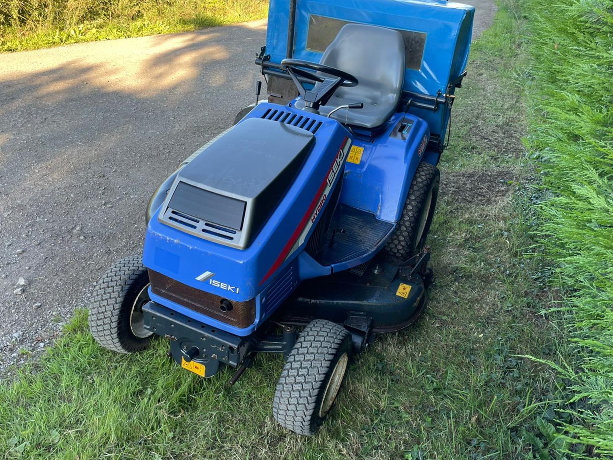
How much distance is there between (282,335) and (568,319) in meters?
1.84

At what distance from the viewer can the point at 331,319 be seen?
2.79 meters

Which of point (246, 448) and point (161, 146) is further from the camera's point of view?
point (161, 146)

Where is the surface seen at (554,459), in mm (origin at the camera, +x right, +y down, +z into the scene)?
(1162, 1074, 2381)

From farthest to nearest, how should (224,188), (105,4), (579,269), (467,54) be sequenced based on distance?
1. (105,4)
2. (467,54)
3. (579,269)
4. (224,188)

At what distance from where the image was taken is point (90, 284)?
3420 mm

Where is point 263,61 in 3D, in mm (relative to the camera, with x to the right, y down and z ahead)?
(-354, -1375, 4093)

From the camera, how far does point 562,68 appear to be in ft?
12.3

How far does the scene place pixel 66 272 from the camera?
3.51 metres

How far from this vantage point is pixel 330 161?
8.58 feet

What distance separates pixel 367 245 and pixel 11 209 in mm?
2979

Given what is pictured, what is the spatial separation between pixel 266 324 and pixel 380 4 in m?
2.55

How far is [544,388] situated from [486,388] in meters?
0.32

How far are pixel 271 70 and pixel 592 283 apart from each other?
2.79m

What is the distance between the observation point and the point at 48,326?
10.1ft

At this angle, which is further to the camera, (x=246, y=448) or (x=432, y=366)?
(x=432, y=366)

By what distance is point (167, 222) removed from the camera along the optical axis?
2.25 metres

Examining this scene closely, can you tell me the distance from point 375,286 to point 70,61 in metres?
7.07

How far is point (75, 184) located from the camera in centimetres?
456

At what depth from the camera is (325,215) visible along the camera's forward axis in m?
2.83

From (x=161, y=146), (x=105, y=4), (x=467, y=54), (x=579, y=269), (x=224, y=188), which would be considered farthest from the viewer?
(x=105, y=4)

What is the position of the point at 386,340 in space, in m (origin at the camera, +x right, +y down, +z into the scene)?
(0.48, 0.67, 3.09)

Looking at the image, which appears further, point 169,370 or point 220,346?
point 169,370
